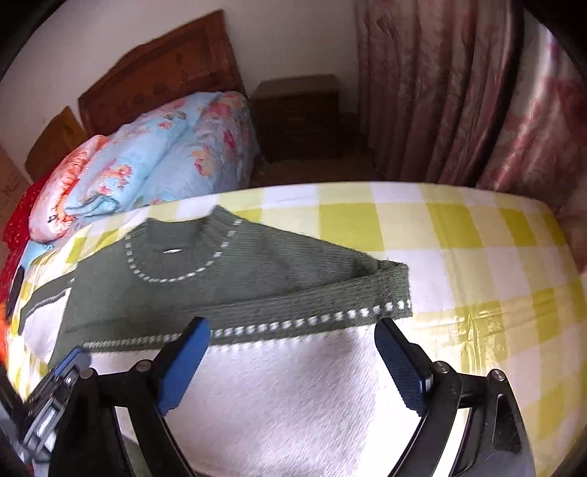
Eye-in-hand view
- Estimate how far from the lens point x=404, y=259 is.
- 17.7 centimeters
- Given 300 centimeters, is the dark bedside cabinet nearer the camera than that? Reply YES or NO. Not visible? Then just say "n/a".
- YES
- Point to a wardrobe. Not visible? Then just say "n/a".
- n/a
